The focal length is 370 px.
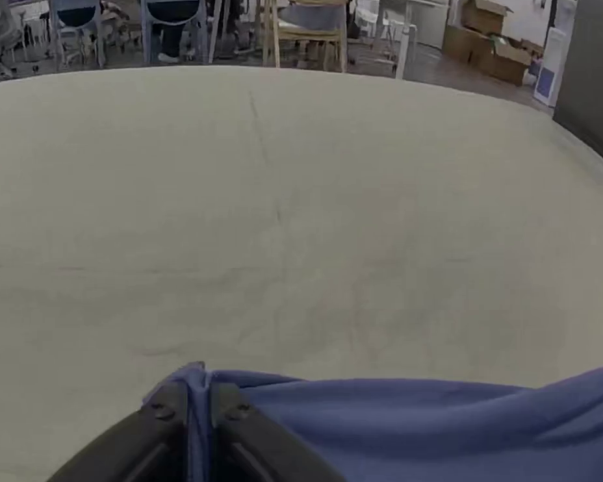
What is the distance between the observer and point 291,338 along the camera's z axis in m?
0.32

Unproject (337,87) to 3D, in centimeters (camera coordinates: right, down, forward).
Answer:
(11.3, -41.0, 95.4)

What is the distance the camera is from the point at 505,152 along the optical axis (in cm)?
76.5

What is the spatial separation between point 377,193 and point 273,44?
2434 millimetres

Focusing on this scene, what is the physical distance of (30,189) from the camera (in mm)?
431

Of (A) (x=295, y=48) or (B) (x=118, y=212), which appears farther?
(A) (x=295, y=48)

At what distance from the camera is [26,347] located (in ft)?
0.83

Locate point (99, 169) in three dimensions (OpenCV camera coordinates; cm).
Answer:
(-30.4, -11.1, 49.6)

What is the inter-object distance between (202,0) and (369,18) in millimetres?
2512

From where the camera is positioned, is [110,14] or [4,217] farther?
[110,14]

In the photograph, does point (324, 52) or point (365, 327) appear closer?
point (365, 327)

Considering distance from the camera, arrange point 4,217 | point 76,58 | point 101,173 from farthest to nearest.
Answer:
1. point 76,58
2. point 101,173
3. point 4,217

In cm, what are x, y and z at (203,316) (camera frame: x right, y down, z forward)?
(-8.7, 6.9, 32.4)

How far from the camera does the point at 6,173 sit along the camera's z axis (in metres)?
0.46

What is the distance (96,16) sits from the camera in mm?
2280

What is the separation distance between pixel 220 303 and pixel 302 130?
0.44 meters

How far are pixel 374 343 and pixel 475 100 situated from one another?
3.496ft

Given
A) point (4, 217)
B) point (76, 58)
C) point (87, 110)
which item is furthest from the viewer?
point (76, 58)

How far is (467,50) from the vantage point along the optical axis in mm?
4864

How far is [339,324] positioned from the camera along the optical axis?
34.3cm

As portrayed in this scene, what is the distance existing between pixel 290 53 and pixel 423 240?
321.6cm

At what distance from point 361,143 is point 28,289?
1.908ft

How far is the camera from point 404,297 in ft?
1.26
